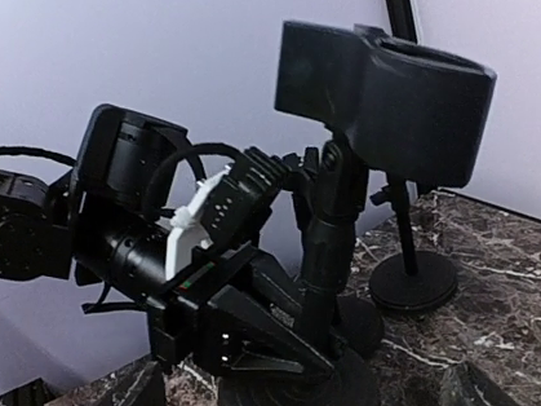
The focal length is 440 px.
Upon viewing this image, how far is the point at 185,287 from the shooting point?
9.62 inches

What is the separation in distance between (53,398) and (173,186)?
35.2 centimetres

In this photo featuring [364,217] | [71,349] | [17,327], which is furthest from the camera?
[364,217]

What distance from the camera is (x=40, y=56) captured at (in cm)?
44.4

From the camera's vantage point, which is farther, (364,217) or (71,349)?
(364,217)

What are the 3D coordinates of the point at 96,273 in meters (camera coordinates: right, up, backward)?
(-0.124, -0.051, -0.297)

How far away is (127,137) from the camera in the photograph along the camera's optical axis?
0.280m

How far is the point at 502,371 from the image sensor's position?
381mm

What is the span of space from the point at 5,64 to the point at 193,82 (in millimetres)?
236

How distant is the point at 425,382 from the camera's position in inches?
15.95

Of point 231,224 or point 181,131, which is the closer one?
point 231,224

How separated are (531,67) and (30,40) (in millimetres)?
636

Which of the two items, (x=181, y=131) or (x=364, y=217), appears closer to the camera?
(x=181, y=131)

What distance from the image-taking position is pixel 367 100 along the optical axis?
0.443 ft

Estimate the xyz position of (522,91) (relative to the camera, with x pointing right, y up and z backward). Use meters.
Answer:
(0.352, 0.152, -0.536)

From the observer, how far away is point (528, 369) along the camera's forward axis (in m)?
0.371

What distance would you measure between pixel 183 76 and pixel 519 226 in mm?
512

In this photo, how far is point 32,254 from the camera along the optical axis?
0.846 ft

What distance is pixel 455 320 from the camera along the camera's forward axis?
467 millimetres

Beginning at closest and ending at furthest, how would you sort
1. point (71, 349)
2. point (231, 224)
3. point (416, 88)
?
1. point (416, 88)
2. point (231, 224)
3. point (71, 349)

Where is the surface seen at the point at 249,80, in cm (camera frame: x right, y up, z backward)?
(-2.9, 16.4, -58.0)

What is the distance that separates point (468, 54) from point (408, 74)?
56.8 centimetres

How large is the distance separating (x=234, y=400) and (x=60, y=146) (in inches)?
14.43
